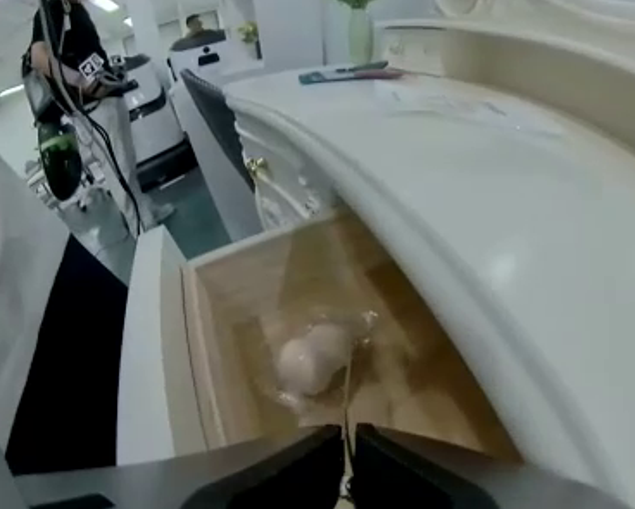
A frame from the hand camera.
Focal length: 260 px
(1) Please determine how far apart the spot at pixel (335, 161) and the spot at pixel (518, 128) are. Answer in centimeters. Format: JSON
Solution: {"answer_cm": 15.6}
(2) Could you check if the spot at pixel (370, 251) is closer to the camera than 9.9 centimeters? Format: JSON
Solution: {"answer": false}
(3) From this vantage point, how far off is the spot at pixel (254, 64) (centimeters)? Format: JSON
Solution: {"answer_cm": 91.4}
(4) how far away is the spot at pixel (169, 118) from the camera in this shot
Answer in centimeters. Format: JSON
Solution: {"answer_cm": 203.8}
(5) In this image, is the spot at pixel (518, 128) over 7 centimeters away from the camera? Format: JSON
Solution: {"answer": true}
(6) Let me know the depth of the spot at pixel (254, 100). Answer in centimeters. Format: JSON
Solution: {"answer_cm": 29.2}
